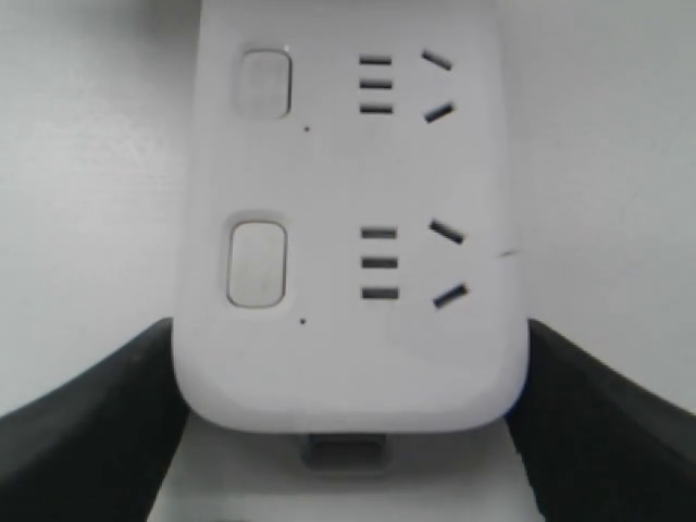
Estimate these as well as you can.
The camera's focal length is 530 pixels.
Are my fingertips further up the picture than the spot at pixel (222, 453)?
Yes.

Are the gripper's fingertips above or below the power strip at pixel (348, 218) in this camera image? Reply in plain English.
The gripper's fingertips appear below the power strip at pixel (348, 218) in the camera image.

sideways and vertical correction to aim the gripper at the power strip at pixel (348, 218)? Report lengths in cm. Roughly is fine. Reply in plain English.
Roughly 0 cm left and 4 cm up.

